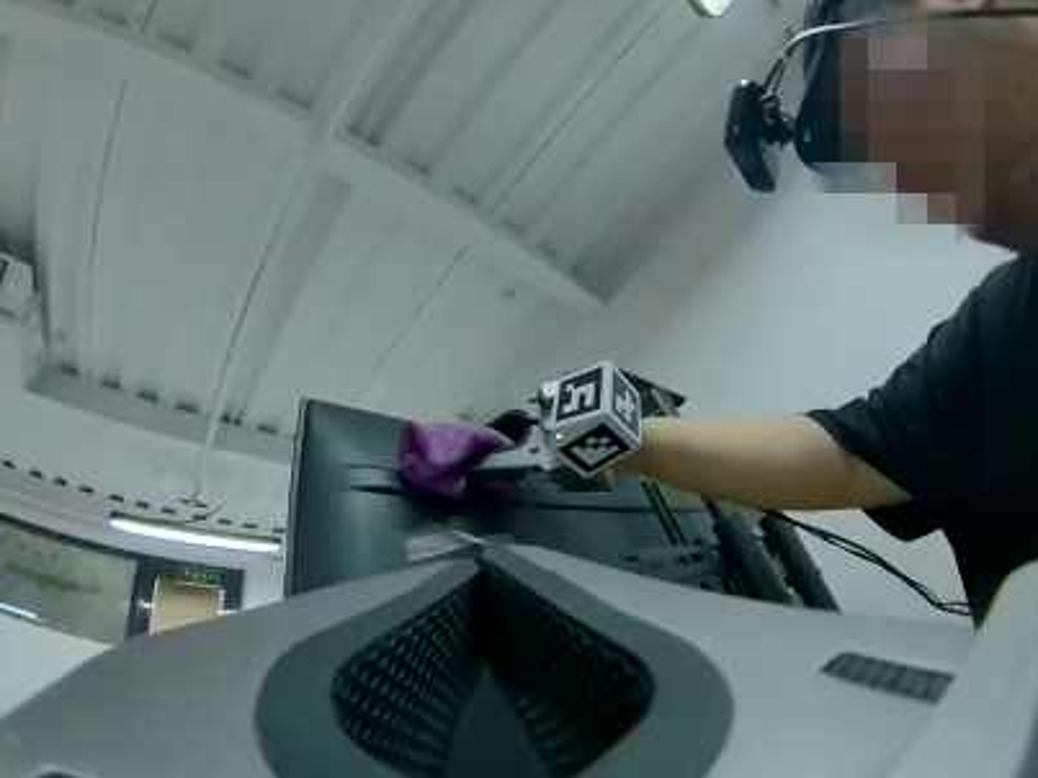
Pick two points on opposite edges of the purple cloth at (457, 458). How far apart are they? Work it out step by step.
True span ≈ 7.7 cm
Endpoints: (457, 423), (457, 495)
Apparent span = 495 - 423 = 72 px
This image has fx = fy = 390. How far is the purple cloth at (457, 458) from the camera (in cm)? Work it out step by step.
Depth = focal length * true span / apparent span = 390 * 7.7 / 72 = 41.7 cm
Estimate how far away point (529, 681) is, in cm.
7.6
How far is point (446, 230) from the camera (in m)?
1.495
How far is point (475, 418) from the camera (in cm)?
251.6
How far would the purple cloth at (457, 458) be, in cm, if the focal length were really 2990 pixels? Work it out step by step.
Depth = focal length * true span / apparent span = 2990 * 7.7 / 72 = 319.8 cm
